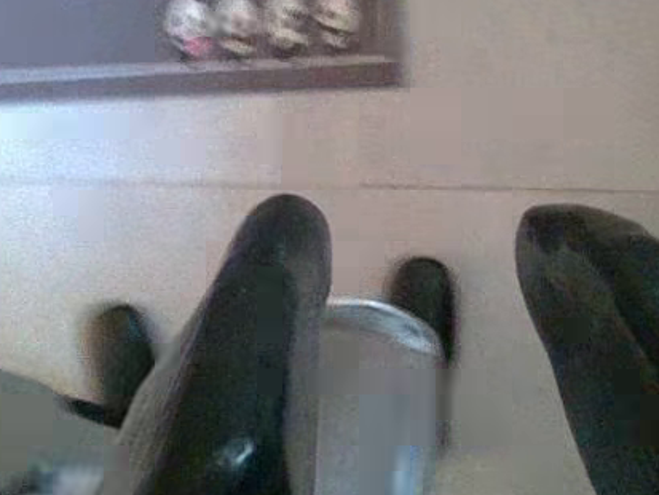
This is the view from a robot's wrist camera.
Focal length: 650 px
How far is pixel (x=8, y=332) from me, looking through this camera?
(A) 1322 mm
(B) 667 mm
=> B
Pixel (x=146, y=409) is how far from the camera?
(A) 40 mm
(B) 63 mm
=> B
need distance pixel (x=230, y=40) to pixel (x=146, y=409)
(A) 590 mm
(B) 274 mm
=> A
